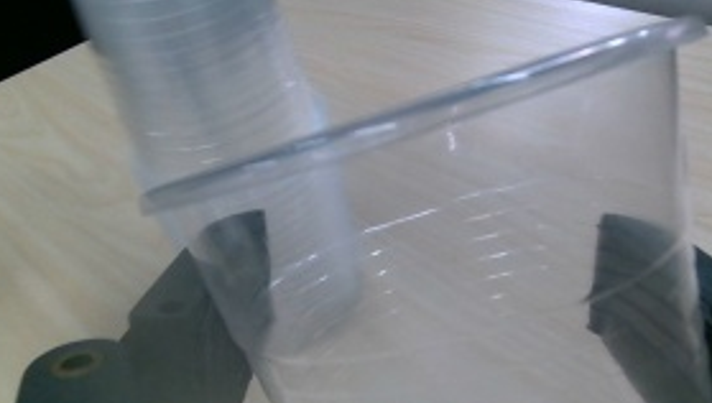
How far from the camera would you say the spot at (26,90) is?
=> About 0.458 m.
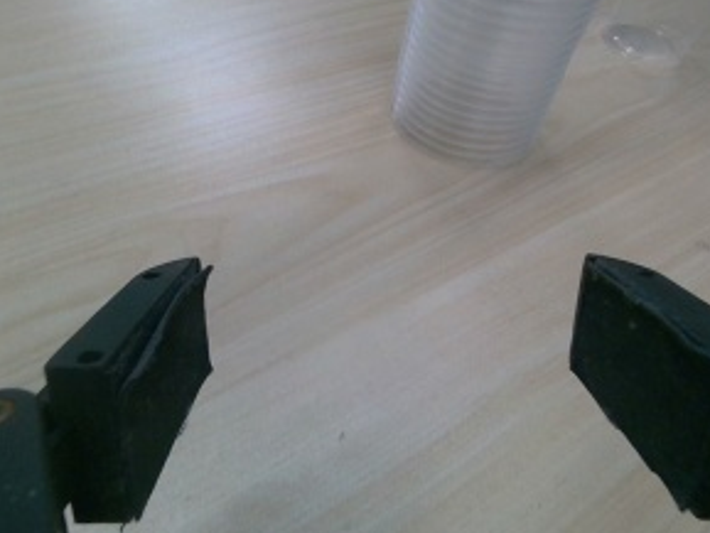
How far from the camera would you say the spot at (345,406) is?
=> About 0.162 m.
